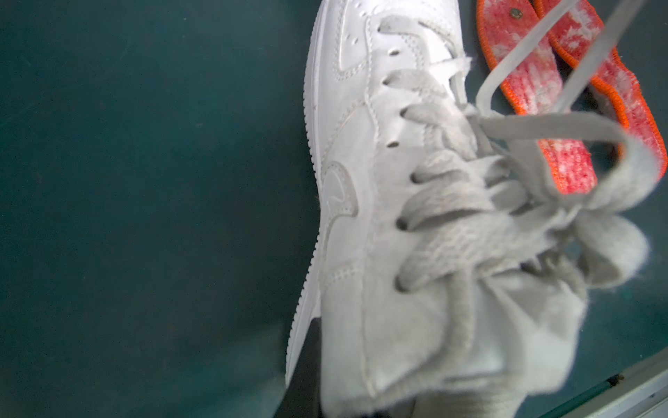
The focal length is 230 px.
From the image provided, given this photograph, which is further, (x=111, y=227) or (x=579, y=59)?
(x=579, y=59)

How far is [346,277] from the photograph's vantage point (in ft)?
0.241

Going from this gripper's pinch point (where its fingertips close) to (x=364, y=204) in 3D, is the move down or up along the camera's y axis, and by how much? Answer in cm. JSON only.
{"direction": "up", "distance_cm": 5.0}

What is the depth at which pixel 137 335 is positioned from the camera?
0.144 meters

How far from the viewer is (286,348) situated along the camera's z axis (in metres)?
0.157

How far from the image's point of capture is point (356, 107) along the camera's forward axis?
92 mm

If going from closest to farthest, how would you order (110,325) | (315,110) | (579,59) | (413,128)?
1. (413,128)
2. (315,110)
3. (110,325)
4. (579,59)

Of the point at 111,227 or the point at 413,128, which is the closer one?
the point at 413,128

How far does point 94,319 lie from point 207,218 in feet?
0.274

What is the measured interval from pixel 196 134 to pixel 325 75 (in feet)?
0.364

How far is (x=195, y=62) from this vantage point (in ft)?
0.577

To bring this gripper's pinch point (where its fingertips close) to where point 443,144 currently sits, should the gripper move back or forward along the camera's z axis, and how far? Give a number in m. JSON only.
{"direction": "back", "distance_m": 0.019}

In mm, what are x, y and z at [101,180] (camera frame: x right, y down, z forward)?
(-151, -15, 154)

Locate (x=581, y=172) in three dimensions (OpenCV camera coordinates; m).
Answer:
(0.229, -0.027, 0.213)

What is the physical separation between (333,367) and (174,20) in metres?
0.240

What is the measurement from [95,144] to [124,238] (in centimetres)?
6.4

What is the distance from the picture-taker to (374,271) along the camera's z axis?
0.223ft

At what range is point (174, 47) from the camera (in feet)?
0.574

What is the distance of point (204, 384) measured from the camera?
0.146 meters

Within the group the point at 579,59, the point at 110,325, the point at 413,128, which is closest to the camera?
the point at 413,128

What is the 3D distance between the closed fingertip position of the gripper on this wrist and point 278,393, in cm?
9.4

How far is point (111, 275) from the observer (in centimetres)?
14.7

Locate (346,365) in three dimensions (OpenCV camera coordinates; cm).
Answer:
(0.4, 4.0, 6.3)

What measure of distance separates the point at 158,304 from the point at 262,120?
0.445 ft

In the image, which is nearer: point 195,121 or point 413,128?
point 413,128

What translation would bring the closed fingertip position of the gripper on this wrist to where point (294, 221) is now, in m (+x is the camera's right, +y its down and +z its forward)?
(-0.027, -0.039, 0.075)

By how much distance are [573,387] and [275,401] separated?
0.775 feet
